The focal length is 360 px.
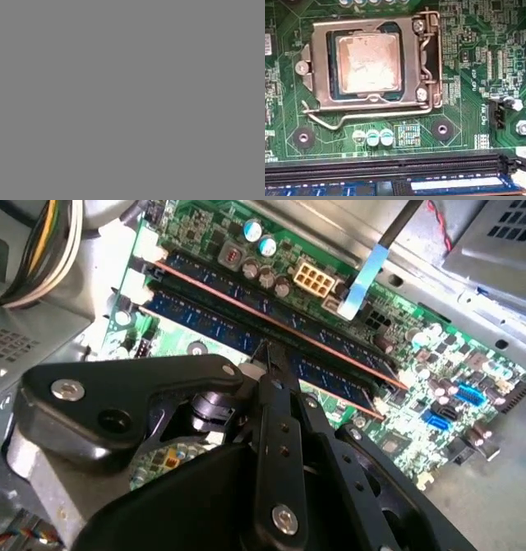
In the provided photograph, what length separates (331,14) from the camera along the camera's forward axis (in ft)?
0.594

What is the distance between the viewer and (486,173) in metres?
0.191

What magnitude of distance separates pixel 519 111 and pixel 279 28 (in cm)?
13.5

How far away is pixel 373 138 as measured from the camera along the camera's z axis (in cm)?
18.5

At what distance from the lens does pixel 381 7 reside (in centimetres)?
18.2

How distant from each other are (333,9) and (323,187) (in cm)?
9.2

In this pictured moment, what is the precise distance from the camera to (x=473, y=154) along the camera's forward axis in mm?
192

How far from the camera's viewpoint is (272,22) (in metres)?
0.181

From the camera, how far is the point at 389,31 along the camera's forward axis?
7.18 inches

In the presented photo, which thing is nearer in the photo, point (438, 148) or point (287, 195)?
point (287, 195)

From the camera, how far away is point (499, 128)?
0.641 feet

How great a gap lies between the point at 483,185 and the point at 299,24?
0.405 feet

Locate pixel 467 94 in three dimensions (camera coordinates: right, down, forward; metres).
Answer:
(0.038, -0.002, 0.193)

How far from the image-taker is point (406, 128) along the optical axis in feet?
0.630

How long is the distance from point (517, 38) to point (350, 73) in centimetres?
9.0

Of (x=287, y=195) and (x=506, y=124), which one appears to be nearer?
(x=287, y=195)

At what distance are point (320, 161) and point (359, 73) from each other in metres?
0.052

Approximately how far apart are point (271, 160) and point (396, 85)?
8.0cm

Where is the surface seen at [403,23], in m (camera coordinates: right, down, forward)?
(0.004, -0.038, 0.182)

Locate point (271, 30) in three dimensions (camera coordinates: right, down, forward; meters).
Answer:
(-0.065, -0.035, 0.181)
